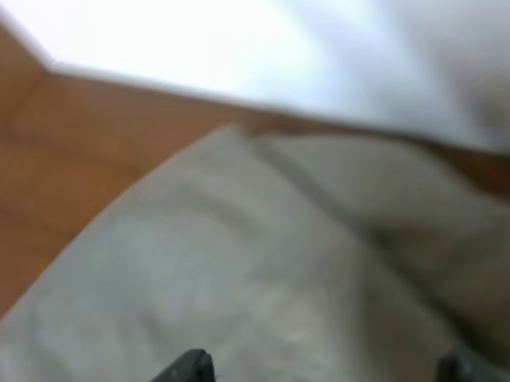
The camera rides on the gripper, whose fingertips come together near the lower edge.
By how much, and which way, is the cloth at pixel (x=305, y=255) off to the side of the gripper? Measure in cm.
left: 1.0 cm
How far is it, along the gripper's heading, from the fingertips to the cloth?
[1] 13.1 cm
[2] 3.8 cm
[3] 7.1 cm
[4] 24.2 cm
1
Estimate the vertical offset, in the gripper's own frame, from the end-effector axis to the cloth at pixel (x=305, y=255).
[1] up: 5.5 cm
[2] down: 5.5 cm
2
